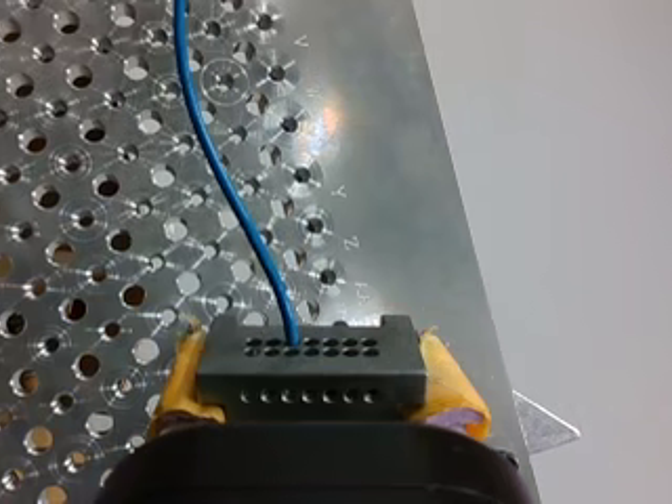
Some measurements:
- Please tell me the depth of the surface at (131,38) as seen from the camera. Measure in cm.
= 22.9
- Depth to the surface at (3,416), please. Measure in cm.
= 20.3
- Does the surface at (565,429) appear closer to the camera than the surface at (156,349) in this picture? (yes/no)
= no
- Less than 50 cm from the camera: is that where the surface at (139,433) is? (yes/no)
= yes
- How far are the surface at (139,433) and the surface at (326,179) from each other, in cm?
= 11.4
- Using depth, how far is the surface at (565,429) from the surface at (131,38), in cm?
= 23.4
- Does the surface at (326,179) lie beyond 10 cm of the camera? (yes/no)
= yes
